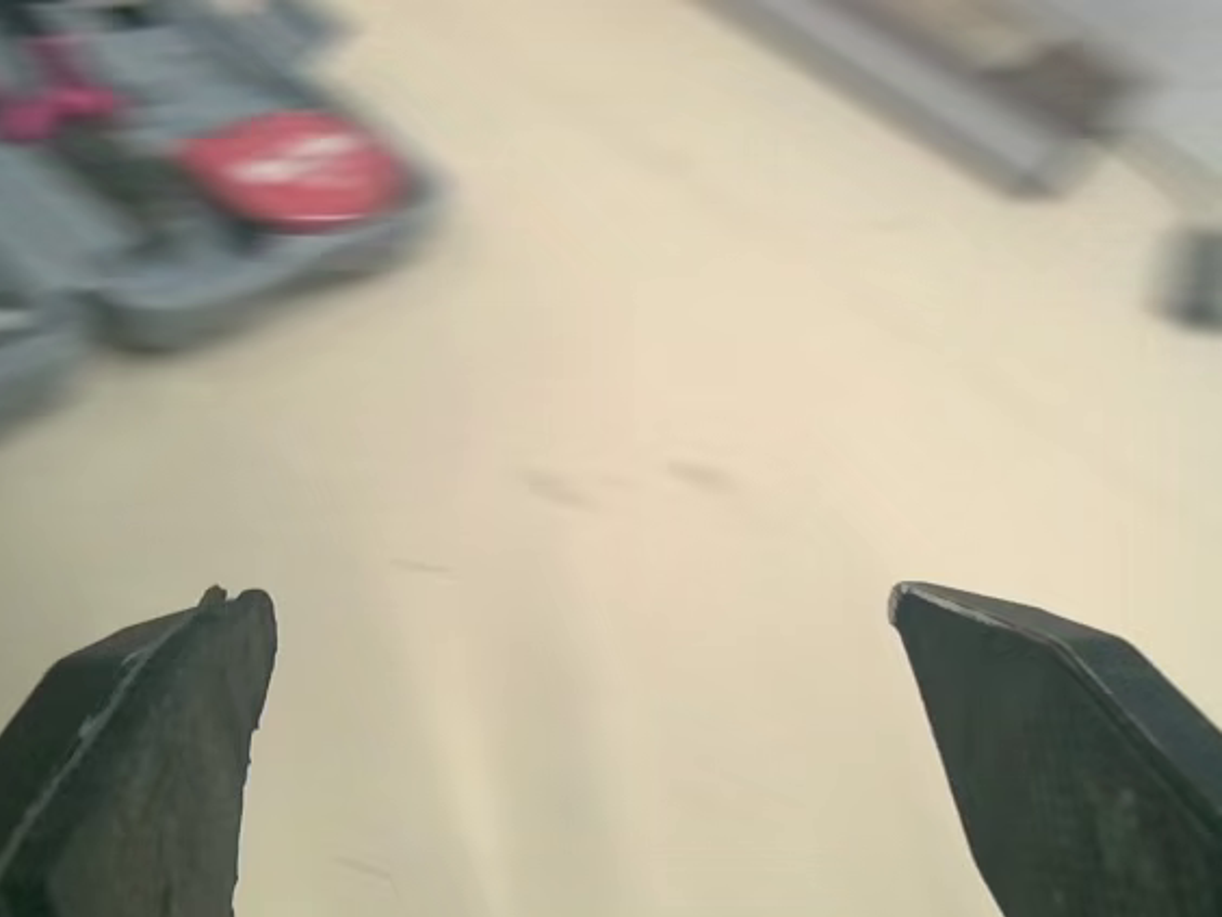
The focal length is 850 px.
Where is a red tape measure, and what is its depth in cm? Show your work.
Location: (291, 172)
Endpoints: (199, 183), (397, 161)
Size in pixels = sqrt((397 - 199)^2 + (183 - 161)^2) = 199 px
Physical size: about 6.4 cm
Distance = focal length * physical size / size in pixels = 850 * 6.4 / 199 = 27.3 cm
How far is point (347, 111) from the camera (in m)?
0.300
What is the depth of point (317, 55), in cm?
31.2
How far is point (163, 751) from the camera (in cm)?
6.7
